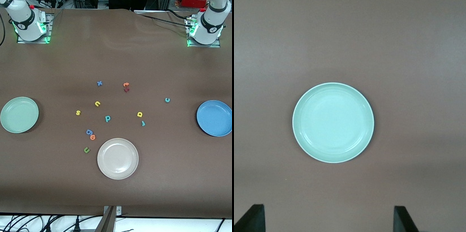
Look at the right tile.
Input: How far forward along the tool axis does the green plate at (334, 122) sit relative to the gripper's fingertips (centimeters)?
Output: 39.4 cm.
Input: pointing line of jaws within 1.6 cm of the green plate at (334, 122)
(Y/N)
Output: N.
